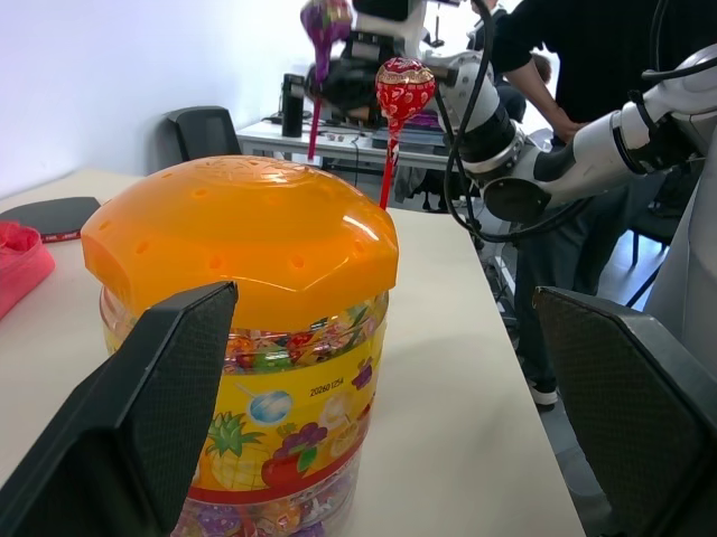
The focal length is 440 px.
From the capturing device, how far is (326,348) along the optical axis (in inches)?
6.13

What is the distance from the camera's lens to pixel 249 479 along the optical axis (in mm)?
165

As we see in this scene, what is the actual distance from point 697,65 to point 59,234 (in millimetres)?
724

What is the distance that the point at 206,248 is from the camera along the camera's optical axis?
13.6 cm

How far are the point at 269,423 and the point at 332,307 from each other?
0.048 m

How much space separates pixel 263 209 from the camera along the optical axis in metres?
0.154

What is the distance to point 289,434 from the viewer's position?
0.162 m

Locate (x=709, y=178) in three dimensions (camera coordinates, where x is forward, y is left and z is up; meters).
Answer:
(0.300, -0.242, 0.064)

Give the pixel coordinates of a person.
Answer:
[584, 44]

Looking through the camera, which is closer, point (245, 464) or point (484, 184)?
point (245, 464)

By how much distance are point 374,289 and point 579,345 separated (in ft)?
0.291

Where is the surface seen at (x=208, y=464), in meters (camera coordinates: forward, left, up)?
(0.160, 0.054, -0.071)

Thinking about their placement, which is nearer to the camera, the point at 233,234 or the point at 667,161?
the point at 233,234

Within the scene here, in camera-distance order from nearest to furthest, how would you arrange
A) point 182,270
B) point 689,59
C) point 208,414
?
point 208,414, point 182,270, point 689,59

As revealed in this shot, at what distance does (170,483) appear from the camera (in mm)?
68

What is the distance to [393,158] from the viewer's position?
234 mm

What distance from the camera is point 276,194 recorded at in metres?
0.165

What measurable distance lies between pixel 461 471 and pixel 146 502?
0.976ft
